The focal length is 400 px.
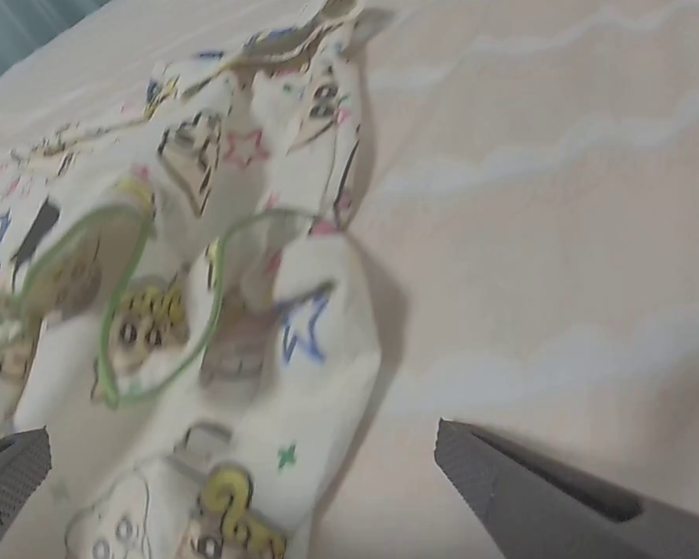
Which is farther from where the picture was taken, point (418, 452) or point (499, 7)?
point (499, 7)

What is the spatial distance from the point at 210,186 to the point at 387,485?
4.56 inches

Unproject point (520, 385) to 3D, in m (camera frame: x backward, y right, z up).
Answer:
(-0.099, 0.042, -0.026)

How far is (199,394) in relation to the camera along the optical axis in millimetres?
113

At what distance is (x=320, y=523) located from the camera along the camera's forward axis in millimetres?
100

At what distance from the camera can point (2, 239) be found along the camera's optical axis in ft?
0.76

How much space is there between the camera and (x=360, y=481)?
0.10 m

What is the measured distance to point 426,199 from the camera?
0.14 meters

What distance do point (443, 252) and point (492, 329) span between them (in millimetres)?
29

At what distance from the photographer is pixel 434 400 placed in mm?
106

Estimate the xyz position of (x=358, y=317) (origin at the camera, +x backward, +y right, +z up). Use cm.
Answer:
(-11.9, 0.3, -1.1)

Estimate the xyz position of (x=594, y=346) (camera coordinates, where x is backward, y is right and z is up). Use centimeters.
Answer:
(-9.9, 6.2, -1.7)

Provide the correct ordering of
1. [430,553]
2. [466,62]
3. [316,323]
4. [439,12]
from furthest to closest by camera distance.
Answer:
1. [439,12]
2. [466,62]
3. [316,323]
4. [430,553]

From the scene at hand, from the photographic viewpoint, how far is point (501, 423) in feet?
0.32

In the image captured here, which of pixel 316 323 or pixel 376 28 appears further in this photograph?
pixel 376 28

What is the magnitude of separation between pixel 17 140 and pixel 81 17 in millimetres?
1257

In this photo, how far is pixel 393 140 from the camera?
16.7 cm

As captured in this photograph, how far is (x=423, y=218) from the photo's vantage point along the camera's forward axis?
139mm

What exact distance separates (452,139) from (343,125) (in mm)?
44

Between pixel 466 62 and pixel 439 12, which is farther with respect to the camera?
pixel 439 12

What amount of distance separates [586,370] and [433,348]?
0.128 ft

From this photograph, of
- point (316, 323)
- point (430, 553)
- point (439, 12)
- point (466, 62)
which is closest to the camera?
point (430, 553)

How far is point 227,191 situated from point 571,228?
119 millimetres
